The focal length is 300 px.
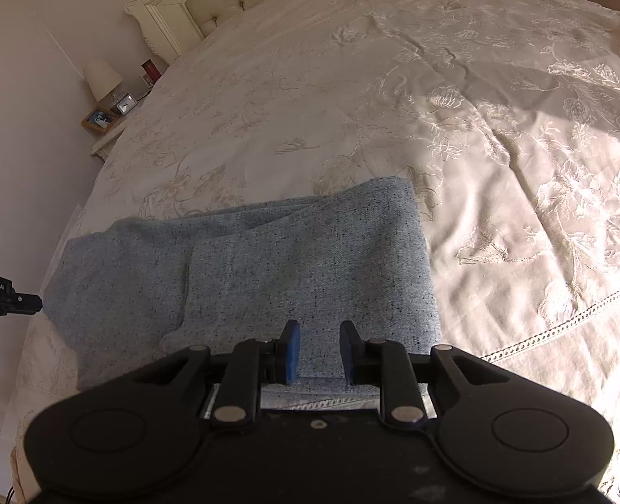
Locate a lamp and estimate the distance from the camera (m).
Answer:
(101, 79), 1.199 m

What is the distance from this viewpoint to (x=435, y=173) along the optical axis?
0.909 ft

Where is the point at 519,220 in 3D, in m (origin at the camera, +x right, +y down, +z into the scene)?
(0.187, -0.029, 0.223)

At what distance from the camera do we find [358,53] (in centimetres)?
49.9

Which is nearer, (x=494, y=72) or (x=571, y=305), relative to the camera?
(x=571, y=305)

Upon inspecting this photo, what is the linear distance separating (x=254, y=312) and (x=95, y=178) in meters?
1.682

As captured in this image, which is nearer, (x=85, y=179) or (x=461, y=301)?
(x=461, y=301)

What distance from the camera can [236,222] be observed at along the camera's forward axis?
0.330m

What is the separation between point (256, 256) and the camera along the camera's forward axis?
294mm

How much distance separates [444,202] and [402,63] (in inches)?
12.45

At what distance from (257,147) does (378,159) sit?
183 millimetres

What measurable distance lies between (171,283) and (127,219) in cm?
18.5

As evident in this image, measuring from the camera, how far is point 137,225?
398 mm

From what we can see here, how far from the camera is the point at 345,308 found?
22.3cm

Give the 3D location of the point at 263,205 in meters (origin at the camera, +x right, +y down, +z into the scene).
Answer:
(-0.052, -0.052, 0.331)

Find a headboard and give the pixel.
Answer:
[178, 16]

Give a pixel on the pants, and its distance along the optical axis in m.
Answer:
(312,263), 0.253 m

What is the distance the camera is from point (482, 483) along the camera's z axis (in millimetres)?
33

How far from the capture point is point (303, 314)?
23.5 centimetres
